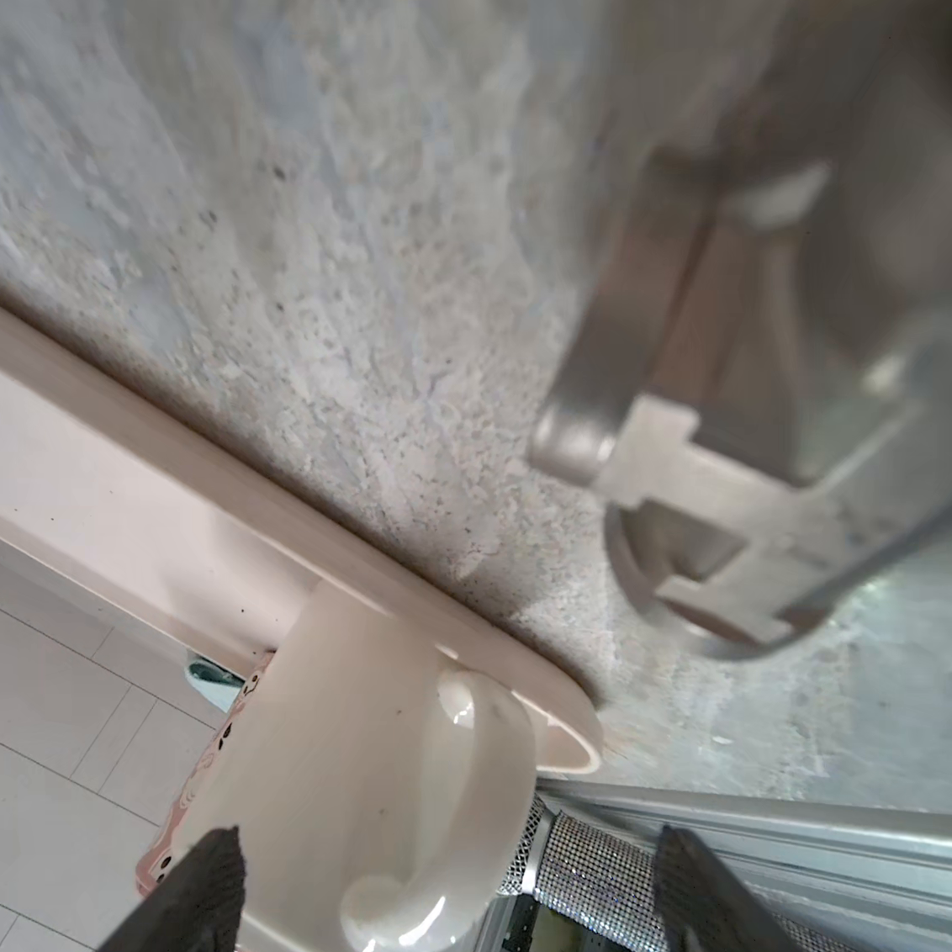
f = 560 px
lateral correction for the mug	left: 17 millimetres
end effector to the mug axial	32 millimetres
